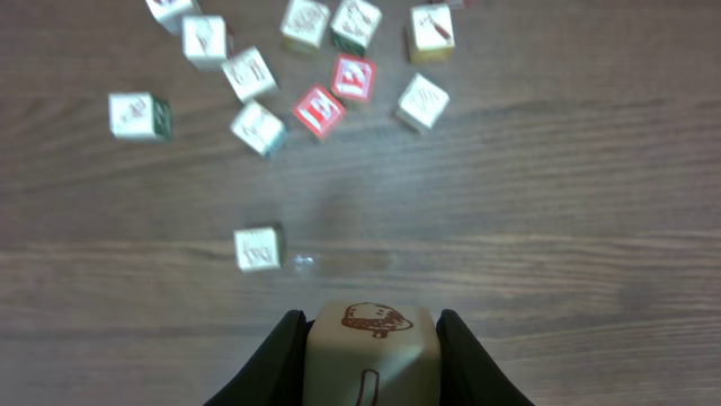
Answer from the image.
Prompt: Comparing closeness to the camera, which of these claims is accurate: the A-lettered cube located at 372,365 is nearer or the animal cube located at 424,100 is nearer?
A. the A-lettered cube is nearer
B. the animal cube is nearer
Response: A

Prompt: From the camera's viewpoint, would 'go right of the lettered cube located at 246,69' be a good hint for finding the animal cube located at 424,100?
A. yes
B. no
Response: A

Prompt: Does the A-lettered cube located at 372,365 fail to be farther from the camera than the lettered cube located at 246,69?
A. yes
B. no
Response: A

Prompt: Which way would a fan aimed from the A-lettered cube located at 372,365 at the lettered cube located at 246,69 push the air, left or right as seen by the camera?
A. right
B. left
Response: B

